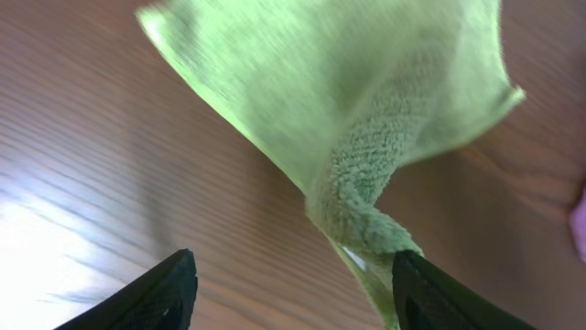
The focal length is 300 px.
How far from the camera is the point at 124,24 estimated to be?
0.564ft

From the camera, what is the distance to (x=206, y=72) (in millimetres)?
184

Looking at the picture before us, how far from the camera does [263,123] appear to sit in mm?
193

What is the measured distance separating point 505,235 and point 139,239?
283 mm

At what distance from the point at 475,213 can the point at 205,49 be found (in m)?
0.24

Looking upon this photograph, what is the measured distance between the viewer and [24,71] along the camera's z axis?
15.9 cm

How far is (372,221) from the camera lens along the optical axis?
0.352 feet

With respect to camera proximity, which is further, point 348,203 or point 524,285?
point 524,285

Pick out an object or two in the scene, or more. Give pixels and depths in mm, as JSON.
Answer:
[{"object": "soft lime-green microfibre cloth", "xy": [302, 82], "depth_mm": 200}]

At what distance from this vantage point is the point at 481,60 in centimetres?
23.4

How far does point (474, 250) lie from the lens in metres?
0.24

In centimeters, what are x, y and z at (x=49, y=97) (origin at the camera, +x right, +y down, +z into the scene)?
(-13.2, -3.6, 16.2)

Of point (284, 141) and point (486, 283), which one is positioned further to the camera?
point (486, 283)

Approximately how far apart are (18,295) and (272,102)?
17.7 centimetres

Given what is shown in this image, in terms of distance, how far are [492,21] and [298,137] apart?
0.19 m

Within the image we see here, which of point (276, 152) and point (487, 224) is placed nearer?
point (276, 152)

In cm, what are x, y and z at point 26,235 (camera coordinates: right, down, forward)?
(-14.2, 3.8, 15.8)

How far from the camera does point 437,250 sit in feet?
0.76
